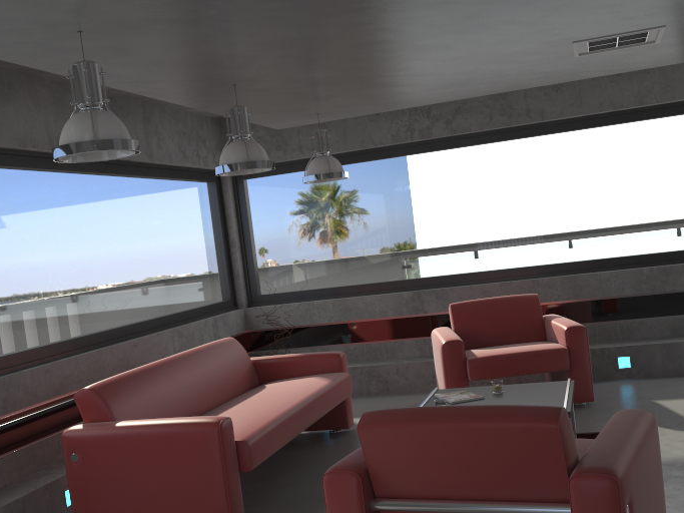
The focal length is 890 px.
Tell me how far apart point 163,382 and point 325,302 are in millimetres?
3537

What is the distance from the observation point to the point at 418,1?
168 inches

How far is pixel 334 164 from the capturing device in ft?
24.3

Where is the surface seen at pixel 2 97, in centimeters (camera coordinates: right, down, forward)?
(-227, -106, 596)

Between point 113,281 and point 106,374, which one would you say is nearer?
point 106,374

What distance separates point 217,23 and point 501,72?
9.77 feet

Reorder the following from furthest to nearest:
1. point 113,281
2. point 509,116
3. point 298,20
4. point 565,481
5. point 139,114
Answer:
point 509,116 → point 139,114 → point 113,281 → point 298,20 → point 565,481

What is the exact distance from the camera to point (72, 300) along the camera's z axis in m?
6.71

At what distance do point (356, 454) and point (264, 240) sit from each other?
6.10 metres

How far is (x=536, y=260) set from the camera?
349 inches

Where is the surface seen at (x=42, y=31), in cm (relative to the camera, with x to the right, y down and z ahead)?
(-132, -99, 396)

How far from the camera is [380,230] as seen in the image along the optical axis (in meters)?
9.28

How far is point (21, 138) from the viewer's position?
6.10 m

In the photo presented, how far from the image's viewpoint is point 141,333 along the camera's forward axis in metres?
7.50

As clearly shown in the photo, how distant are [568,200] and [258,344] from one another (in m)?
3.52

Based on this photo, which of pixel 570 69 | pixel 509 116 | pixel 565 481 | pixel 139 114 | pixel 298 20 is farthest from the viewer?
pixel 509 116

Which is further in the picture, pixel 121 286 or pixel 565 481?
pixel 121 286

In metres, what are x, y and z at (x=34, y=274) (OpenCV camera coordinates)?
(-2.19, 0.13, 6.29)

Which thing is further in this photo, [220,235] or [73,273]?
[220,235]

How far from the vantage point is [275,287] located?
962cm

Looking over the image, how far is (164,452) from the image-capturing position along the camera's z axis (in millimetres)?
4911

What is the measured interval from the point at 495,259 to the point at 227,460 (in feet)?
15.7

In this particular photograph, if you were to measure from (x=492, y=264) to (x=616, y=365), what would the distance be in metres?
1.60
